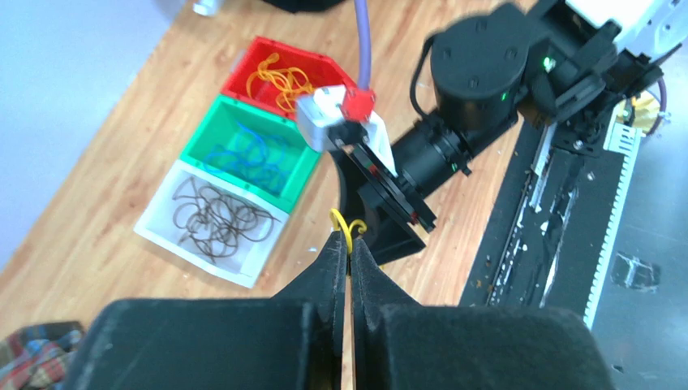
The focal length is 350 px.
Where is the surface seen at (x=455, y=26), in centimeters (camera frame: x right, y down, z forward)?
(6.7, -10.9, 22.0)

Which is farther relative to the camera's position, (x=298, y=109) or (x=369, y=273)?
(x=298, y=109)

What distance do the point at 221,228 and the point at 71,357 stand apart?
25.8cm

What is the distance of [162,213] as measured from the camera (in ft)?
1.687

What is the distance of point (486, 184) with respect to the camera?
537 mm

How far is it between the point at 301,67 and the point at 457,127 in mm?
396

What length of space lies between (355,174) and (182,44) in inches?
22.94

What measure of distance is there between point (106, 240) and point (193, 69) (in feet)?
1.132

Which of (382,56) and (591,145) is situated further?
(382,56)

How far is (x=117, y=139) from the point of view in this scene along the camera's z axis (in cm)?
63.9

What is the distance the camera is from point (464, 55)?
216 mm

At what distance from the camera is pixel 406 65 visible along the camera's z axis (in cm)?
61.7

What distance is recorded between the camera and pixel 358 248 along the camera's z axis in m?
0.125

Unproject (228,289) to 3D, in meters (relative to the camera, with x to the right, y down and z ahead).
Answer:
(-0.186, 0.139, 0.534)

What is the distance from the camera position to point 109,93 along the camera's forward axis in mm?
644

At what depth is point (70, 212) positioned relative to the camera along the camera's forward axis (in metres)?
0.604

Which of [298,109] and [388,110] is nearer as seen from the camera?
[298,109]

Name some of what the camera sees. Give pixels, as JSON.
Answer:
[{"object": "thin yellow cable", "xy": [341, 221]}]
